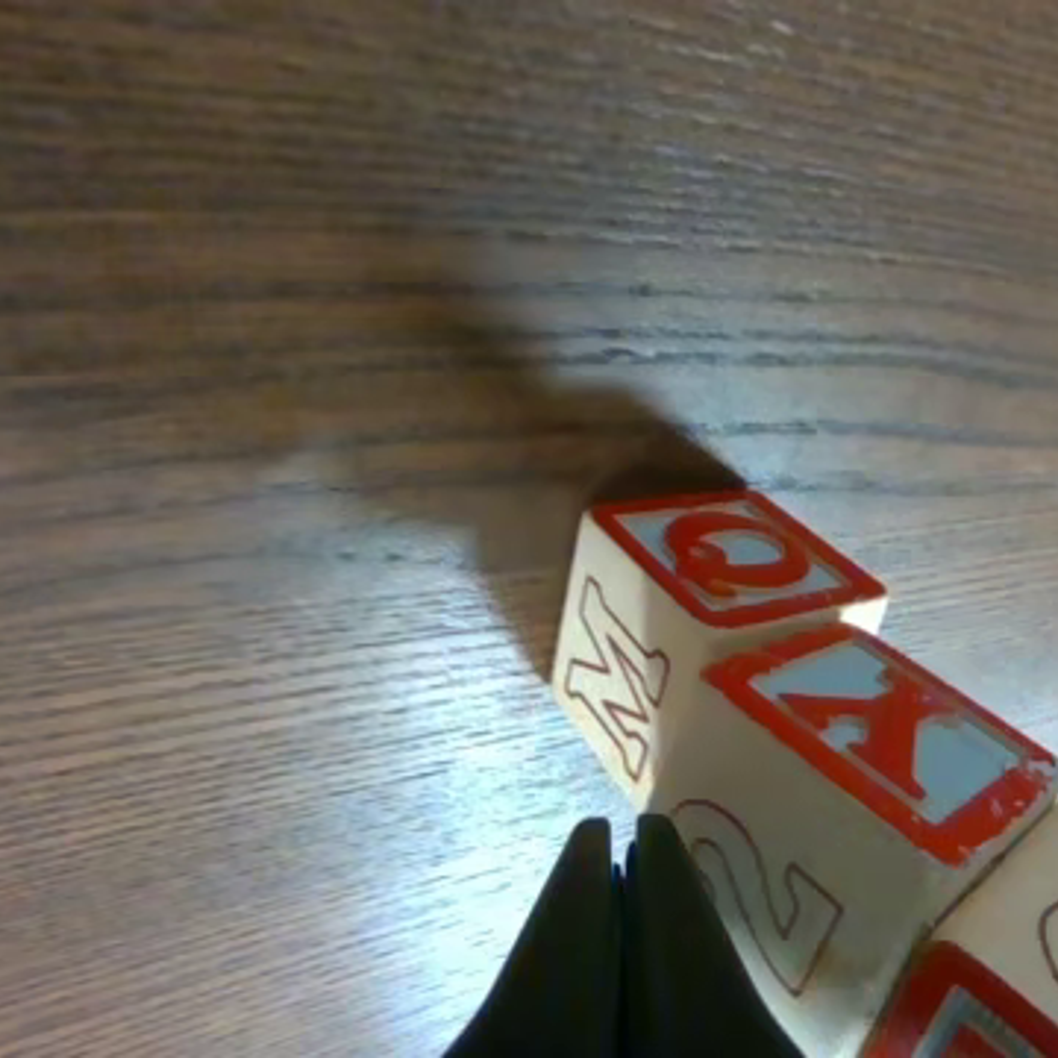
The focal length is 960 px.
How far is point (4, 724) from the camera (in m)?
0.098
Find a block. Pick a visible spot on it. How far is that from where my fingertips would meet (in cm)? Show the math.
Where the fingertips would meet: pixel (623, 868), depth ≈ 9.5 cm
Block: pixel (703, 574), depth ≈ 11.4 cm
Ahead = object depth − fingertip depth = 11.4 − 9.5 = 1.9 cm
Right of the fingertips ≈ 0.9 cm
Down from the fingertips ≈ -2.9 cm
Total distance = √(ahead² + right² + down²) = √(1.9² + 0.9² + (-2.9)²) = 3.6 cm
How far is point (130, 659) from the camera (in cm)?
10.2
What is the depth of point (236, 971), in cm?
13.4
